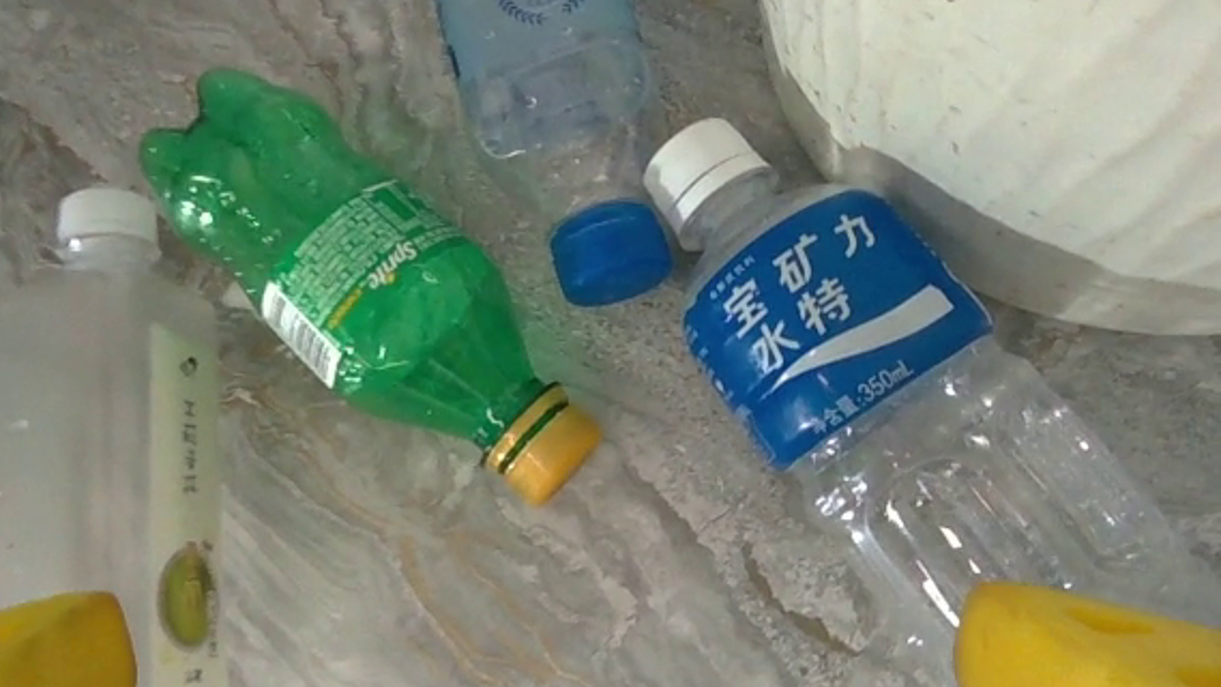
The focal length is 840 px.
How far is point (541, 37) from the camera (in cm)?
23.2
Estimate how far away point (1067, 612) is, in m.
0.080
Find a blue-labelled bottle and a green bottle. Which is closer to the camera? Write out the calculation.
Blue-labelled bottle: pixel (835, 333), depth ≈ 18.5 cm
Green bottle: pixel (363, 290), depth ≈ 22.3 cm
Compare the depths: 18.5 < 22.3
Closer to the camera: blue-labelled bottle
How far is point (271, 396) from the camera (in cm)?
28.7
